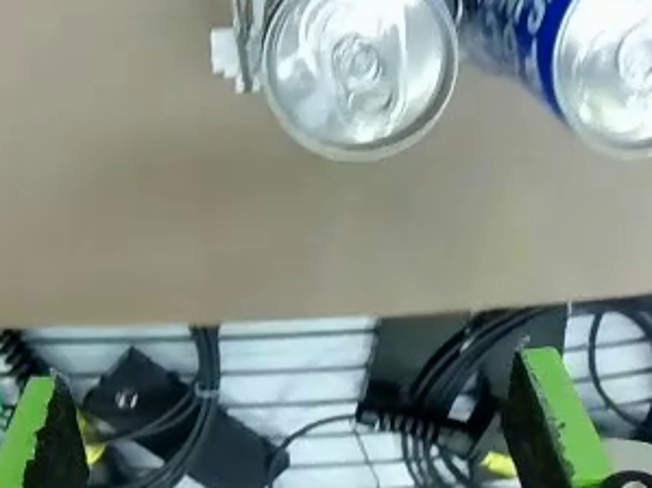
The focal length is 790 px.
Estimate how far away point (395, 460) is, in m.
0.572
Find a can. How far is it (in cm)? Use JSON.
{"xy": [360, 46], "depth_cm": 20.4}
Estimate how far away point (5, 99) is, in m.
0.345
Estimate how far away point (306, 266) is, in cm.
36.5
